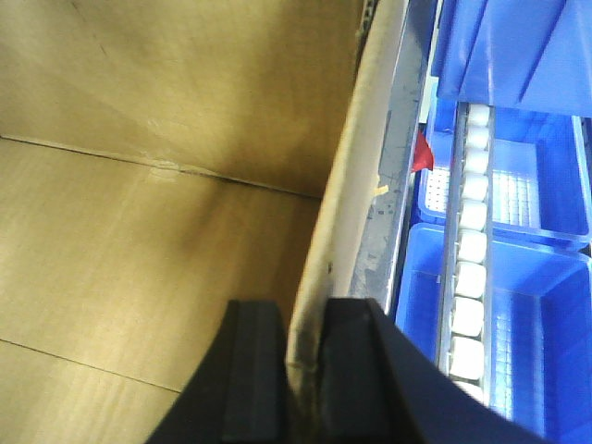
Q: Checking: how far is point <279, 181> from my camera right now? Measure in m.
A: 0.33m
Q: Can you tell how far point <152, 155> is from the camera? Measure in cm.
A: 34cm
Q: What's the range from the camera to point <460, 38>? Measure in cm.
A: 47cm
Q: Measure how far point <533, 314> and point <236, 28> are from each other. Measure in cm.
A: 93cm
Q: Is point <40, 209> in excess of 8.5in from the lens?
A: Yep
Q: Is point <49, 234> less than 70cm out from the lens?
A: Yep
